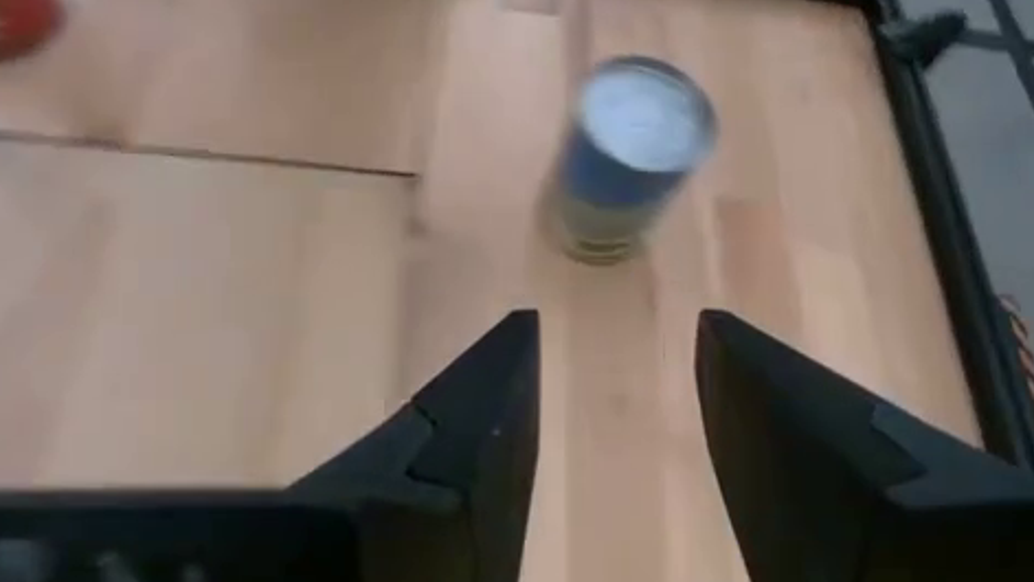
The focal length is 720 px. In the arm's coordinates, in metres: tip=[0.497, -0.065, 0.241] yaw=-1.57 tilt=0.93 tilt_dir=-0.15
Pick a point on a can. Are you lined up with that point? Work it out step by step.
Can: at (639, 141)
Going straight down, the gripper lands at: (474, 562)
Gap right in the image: about 0.056 m
Gap up in the image: about 0.166 m
Image right, in the arm's axes = (cos(yaw), sin(yaw)) = (cos(-1.57), sin(-1.57)) = (0.001, -1.000)
Image up, in the arm's axes = (-sin(yaw), cos(yaw)) = (1.000, 0.001)
Move = gap right * image right + gap up * image up = 0.056 * (0.001, -1.000) + 0.166 * (1.000, 0.001) = (0.166, -0.056) m
Goal = tip + move = (0.497, -0.065) + (0.166, -0.056) = (0.663, -0.121) m
Distance to move = sqrt(0.166^2 + (-0.056)^2) = 0.175 m
Lined up (within 0.02 m)? 0.175 >= 0.02, so no
